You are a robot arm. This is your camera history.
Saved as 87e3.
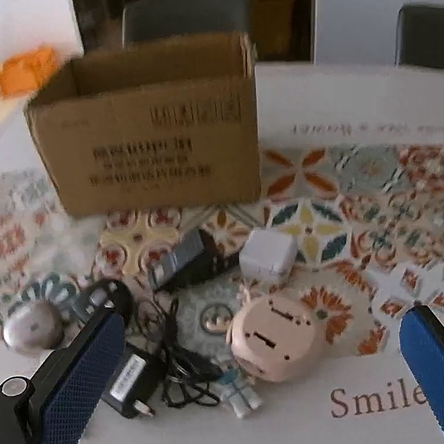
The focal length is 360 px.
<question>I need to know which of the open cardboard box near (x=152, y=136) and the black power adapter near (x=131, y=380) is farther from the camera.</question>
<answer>The open cardboard box is the more distant one.</answer>
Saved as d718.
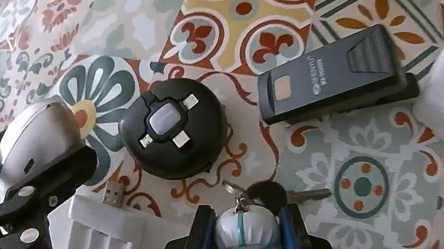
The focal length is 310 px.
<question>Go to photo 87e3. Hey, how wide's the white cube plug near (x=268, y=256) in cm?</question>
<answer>I'd say 4.8 centimeters.</answer>
